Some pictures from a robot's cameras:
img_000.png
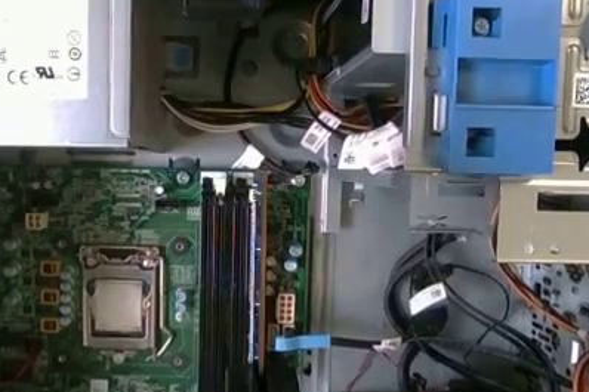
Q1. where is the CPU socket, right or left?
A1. Left

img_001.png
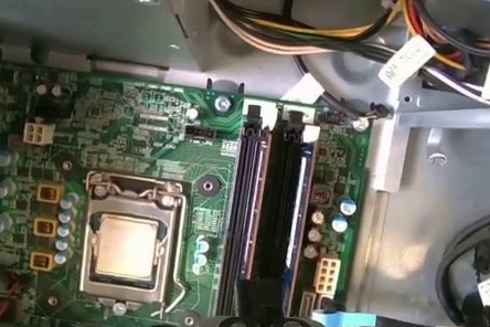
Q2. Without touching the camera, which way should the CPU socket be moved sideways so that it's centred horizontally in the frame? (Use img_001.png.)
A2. Right

